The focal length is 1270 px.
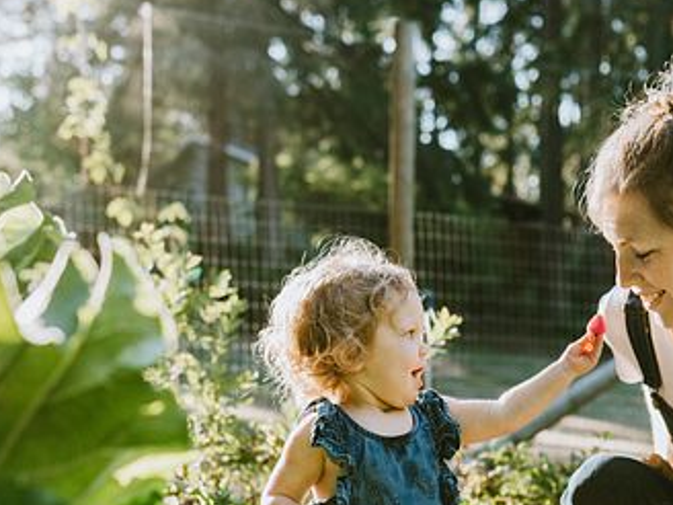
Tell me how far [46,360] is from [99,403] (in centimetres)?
3

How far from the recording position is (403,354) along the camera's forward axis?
2.76 m

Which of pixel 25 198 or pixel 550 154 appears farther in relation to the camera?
pixel 550 154

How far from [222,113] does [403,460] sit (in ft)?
50.0

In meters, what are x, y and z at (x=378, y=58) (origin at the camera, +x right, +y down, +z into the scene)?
(0.58, -2.63, 17.45)

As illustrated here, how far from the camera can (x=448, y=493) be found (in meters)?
2.87

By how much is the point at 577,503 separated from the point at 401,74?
3.34 metres

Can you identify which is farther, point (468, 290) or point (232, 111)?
point (232, 111)

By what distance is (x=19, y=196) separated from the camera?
873 millimetres

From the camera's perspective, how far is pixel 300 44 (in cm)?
1800

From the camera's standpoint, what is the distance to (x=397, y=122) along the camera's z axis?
5.53 meters

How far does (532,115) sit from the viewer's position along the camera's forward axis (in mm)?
21798

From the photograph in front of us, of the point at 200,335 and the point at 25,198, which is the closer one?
the point at 25,198

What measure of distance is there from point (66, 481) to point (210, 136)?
1765cm

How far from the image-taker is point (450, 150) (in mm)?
19860

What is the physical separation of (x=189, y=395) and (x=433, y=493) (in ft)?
3.61

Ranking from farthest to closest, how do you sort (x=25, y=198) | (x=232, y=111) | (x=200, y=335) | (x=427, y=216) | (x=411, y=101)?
1. (x=232, y=111)
2. (x=427, y=216)
3. (x=411, y=101)
4. (x=200, y=335)
5. (x=25, y=198)

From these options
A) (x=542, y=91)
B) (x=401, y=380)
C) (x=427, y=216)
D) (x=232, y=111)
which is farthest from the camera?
(x=542, y=91)

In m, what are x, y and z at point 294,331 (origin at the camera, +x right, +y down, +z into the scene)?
(-0.10, 0.18, 2.89)

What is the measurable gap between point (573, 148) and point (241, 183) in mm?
5853

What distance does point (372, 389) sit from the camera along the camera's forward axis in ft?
9.15

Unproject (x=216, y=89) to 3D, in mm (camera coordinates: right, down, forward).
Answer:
(-1637, -2225, 17559)

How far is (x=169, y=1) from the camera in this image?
710 inches
